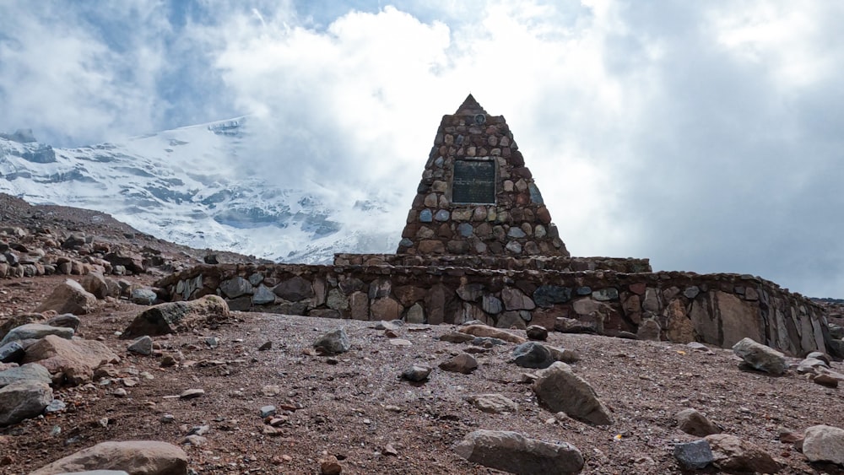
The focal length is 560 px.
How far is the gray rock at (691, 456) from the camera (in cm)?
230.3
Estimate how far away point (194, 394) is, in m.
2.693
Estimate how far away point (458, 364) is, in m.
3.283
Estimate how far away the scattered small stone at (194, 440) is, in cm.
217.6
